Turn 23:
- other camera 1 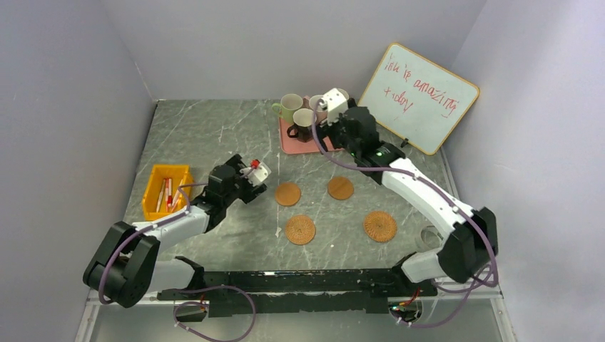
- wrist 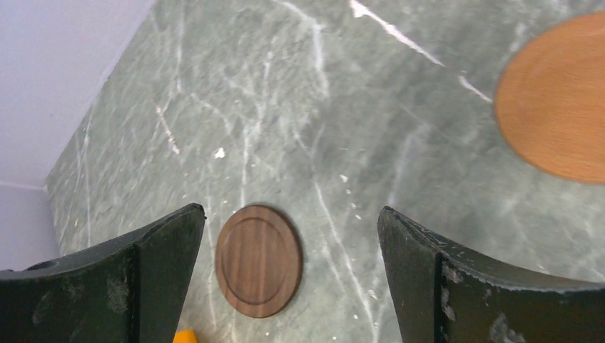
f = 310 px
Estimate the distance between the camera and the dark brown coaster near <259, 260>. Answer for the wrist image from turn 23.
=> 0.251m.
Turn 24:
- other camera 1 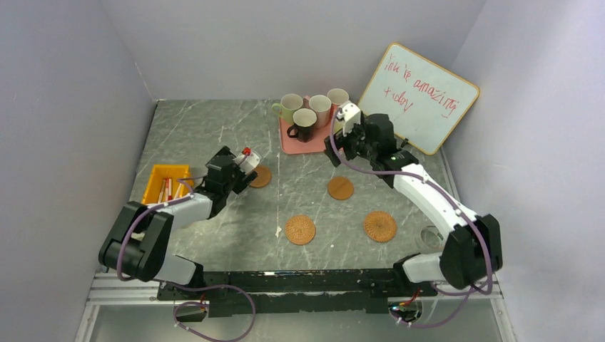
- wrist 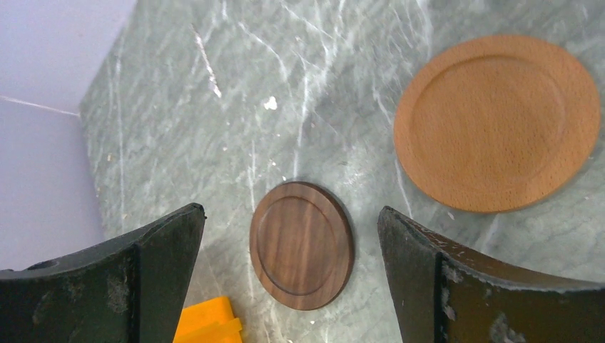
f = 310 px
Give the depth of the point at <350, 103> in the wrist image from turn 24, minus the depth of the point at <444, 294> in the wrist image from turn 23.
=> 0.127m.
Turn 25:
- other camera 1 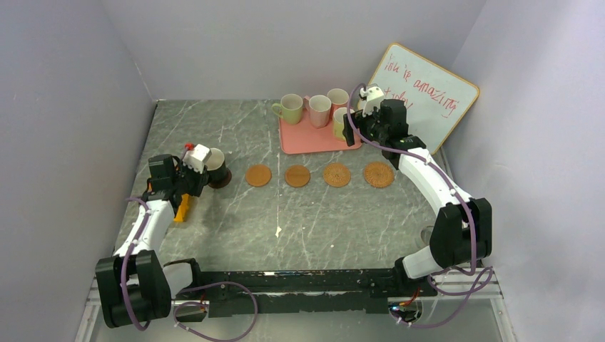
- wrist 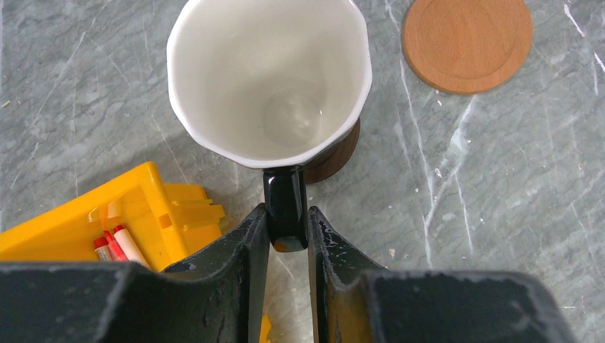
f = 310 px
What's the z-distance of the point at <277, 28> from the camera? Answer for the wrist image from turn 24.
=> 0.249m.
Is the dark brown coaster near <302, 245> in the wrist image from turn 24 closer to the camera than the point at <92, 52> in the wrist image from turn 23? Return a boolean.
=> True
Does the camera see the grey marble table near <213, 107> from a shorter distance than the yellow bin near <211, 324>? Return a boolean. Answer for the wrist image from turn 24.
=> False
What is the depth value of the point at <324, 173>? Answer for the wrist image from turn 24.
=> 0.216m.
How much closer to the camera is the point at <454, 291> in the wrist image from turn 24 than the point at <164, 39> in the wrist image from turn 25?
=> 0.184m.
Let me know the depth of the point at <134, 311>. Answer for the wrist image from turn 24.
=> 0.087m.
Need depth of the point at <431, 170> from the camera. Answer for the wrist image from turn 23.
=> 0.197m.
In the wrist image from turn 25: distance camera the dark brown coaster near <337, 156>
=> 0.229m.
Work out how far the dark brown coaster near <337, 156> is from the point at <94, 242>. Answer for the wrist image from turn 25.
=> 0.203m.
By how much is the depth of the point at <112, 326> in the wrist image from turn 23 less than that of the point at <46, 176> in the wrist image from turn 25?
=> 0.186m.
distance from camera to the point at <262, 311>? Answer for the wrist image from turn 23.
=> 0.240m.
